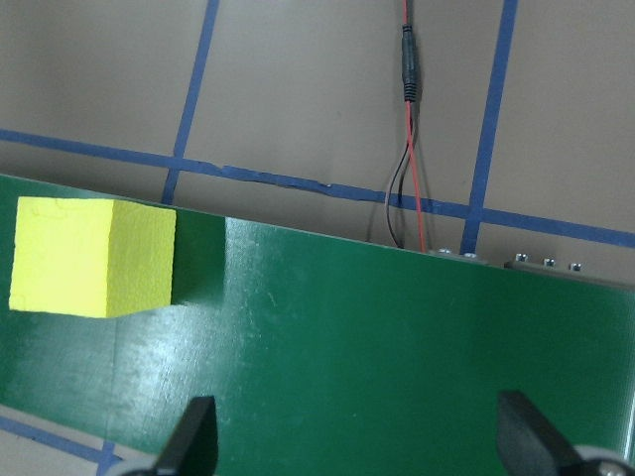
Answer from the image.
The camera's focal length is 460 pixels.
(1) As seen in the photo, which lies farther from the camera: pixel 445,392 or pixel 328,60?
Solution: Pixel 328,60.
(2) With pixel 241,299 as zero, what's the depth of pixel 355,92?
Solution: 7.8 centimeters.
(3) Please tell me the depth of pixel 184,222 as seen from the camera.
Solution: 29.2 centimeters.
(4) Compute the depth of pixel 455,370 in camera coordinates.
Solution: 25.2 centimeters.
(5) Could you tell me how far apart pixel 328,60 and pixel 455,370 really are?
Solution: 25.1 centimeters.
